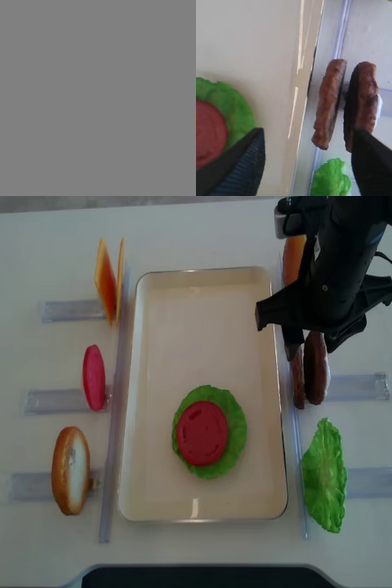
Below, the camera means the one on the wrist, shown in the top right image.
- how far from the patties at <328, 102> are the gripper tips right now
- The gap between the jaw tips and the patties at <328, 102> is about 6.0 centimeters.
